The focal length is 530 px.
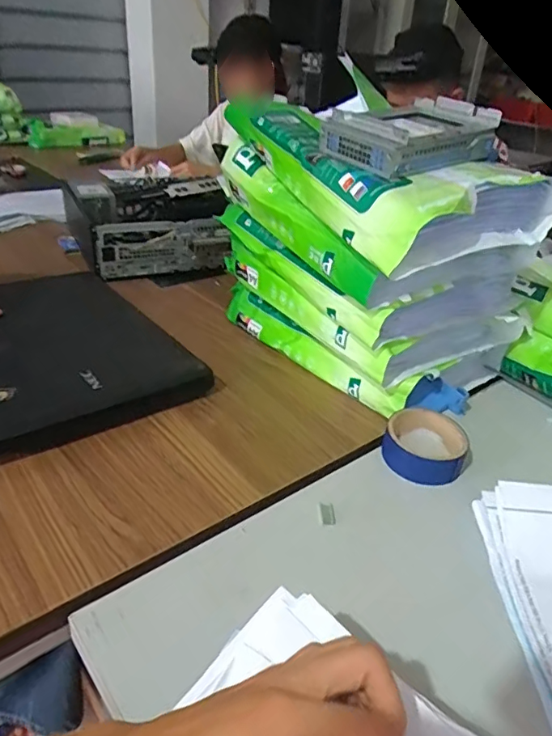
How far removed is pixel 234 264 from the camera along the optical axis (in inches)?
31.95

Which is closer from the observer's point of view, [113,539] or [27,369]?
[113,539]

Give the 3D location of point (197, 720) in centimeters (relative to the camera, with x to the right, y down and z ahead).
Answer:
(-3.7, 16.3, 24.7)

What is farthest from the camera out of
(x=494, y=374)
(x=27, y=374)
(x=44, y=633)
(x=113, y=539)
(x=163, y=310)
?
(x=163, y=310)

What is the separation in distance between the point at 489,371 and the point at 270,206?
387mm

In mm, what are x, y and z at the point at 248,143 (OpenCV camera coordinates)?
(-37, -305, 723)

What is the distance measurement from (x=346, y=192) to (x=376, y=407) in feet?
0.833

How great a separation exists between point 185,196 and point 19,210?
38.7 cm

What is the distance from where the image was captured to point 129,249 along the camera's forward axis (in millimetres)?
985

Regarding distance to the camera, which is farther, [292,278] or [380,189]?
[292,278]

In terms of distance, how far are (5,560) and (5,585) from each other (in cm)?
2.2

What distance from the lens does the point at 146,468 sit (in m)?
0.527

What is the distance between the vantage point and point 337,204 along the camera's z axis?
0.552 m

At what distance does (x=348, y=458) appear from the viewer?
577mm

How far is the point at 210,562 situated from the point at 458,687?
200mm

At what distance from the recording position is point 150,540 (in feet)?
1.500

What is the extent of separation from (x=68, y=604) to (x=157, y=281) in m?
0.707

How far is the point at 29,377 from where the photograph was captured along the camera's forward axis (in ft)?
2.082

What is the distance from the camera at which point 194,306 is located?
1059mm

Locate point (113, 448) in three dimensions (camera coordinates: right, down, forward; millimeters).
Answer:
(-165, 82, 542)

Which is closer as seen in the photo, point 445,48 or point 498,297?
point 498,297

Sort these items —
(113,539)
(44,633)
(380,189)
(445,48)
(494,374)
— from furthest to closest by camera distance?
(445,48), (494,374), (380,189), (113,539), (44,633)

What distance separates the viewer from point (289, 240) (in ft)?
2.171
